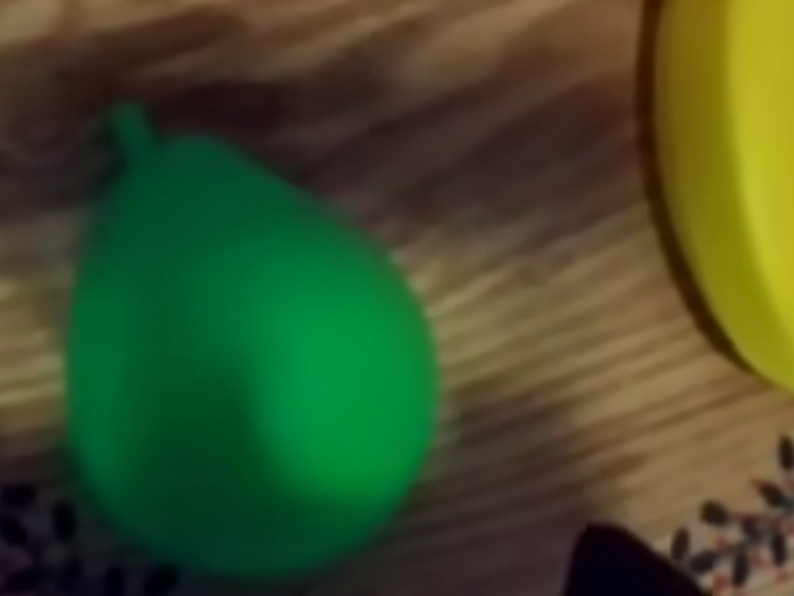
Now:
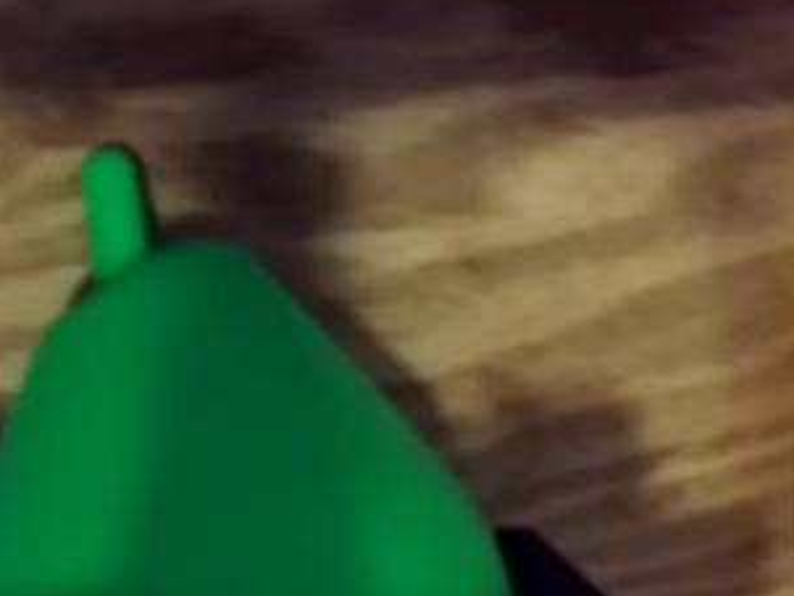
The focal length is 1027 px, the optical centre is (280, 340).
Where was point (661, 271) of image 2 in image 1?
[511, 111]
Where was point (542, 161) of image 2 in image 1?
[412, 57]
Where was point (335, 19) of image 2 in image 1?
out of view
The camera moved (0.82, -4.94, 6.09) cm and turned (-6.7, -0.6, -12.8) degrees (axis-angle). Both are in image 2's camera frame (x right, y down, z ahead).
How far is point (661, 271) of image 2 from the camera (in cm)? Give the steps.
In image 1: (511, 111)
Lens distortion: too large to triangulate
Estimated depth ≈ 13.8 cm
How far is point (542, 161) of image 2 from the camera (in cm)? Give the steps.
In image 1: (412, 57)
Lens distortion: too large to triangulate
Estimated depth ≈ 13.5 cm
